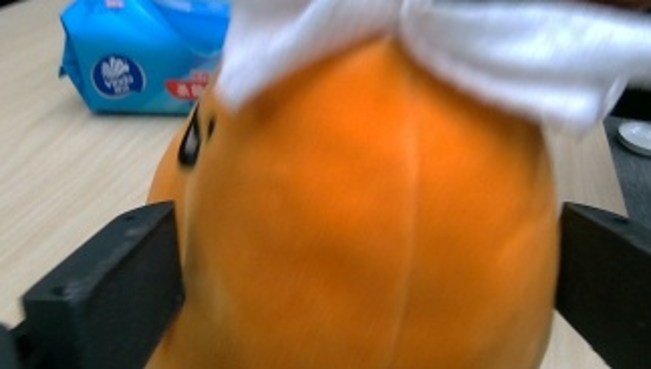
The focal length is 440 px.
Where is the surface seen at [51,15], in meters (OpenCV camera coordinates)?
(-0.291, -0.180, 0.466)

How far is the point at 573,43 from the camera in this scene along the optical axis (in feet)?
0.230

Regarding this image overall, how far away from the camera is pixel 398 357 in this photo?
0.068m

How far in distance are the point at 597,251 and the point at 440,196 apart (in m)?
0.038

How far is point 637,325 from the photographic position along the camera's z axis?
0.233ft

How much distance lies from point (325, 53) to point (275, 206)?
2.8cm

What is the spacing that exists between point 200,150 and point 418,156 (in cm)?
4.1

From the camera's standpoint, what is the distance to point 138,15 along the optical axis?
0.275 metres

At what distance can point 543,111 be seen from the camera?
0.072m

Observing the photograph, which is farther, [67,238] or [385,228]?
[67,238]

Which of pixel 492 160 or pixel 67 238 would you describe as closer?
pixel 492 160

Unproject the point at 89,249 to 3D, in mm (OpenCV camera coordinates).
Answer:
(-37, 10, 69)

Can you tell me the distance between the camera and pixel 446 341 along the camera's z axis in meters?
0.068

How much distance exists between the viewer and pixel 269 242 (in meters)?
0.069

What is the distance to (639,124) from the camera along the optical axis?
1.425m

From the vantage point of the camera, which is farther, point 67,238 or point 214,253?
point 67,238

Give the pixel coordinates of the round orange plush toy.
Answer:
[353,255]

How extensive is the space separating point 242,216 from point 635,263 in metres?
0.065
